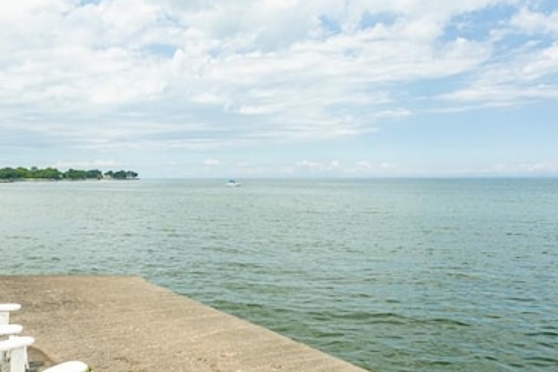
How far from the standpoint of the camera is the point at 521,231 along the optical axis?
31.1m

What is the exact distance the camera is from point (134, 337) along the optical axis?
5.79 metres

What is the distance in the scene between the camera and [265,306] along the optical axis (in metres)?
11.5

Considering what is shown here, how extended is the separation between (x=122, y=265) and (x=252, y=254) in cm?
482

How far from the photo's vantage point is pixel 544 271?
17898 millimetres

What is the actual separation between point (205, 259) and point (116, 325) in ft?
38.2

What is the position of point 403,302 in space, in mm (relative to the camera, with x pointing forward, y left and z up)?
(12511, -2813, -2667)

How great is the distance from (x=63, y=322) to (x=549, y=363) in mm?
7441

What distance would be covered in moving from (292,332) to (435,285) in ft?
21.4

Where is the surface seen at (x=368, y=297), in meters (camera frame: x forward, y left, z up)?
(12.82, -2.07, -2.64)

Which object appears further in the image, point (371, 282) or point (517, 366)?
point (371, 282)

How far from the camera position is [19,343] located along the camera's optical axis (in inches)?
130

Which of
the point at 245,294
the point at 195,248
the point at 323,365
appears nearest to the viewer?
the point at 323,365

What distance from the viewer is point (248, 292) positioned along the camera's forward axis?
1283 centimetres

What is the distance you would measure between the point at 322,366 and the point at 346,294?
26.5ft

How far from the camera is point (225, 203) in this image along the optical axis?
5954 centimetres

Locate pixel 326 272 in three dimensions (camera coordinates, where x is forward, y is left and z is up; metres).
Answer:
(15.83, -1.35, -2.56)

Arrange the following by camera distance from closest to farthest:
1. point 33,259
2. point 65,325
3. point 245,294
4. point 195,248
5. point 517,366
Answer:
point 65,325
point 517,366
point 245,294
point 33,259
point 195,248

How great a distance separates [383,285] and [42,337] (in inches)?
404

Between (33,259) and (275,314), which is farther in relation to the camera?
(33,259)

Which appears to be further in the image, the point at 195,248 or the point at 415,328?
the point at 195,248

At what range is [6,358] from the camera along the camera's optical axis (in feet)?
13.2

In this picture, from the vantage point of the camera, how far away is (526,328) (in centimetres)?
1092
